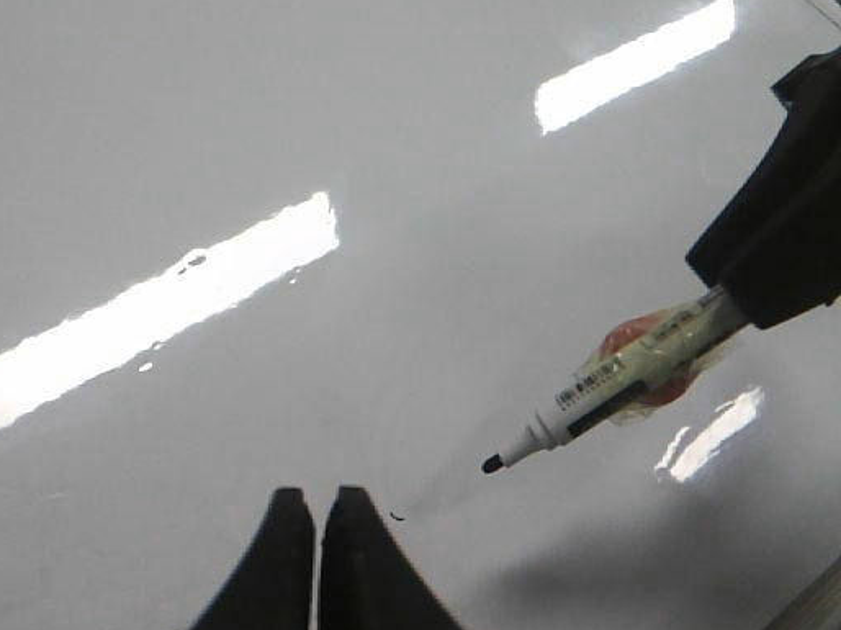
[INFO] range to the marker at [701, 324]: 242 millimeters
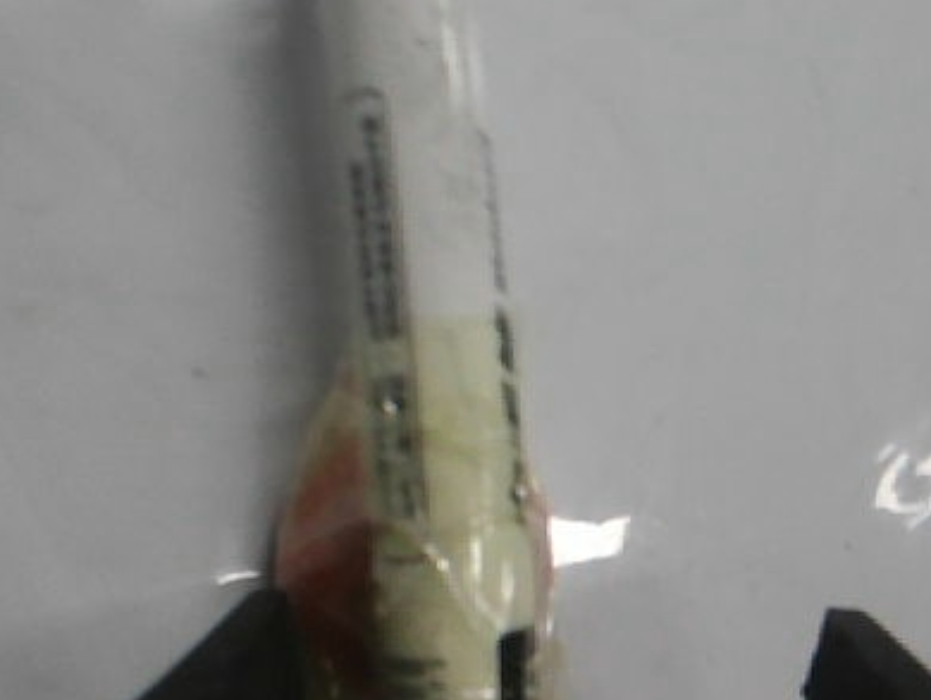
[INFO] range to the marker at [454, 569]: 107 millimeters
